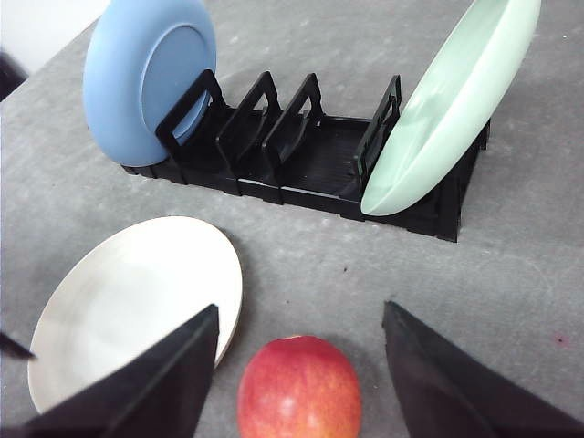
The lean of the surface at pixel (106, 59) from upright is 12°.
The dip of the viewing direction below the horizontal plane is 49°.
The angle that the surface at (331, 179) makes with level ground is 0°.
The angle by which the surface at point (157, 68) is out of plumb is 26°.
